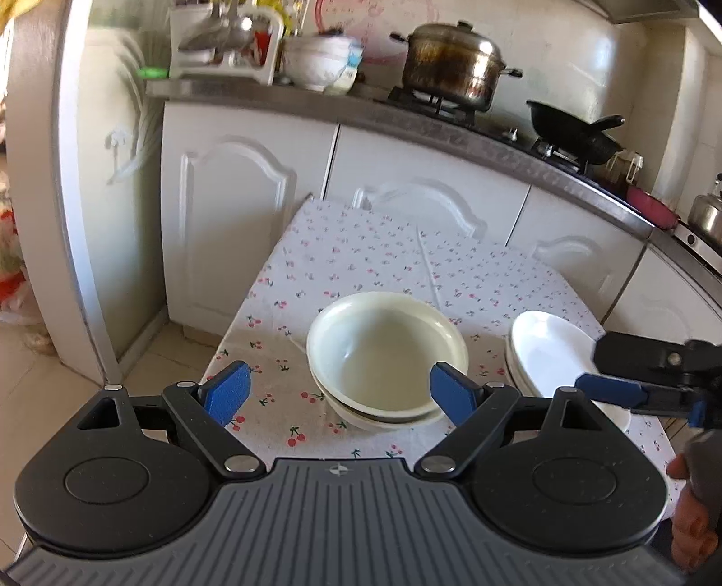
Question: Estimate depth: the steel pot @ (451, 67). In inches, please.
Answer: 21.9 in

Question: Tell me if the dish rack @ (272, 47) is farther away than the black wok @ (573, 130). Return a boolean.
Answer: false

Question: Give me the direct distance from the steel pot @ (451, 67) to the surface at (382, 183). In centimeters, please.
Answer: 31.4 cm

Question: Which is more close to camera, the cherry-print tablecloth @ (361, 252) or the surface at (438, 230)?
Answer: the cherry-print tablecloth @ (361, 252)

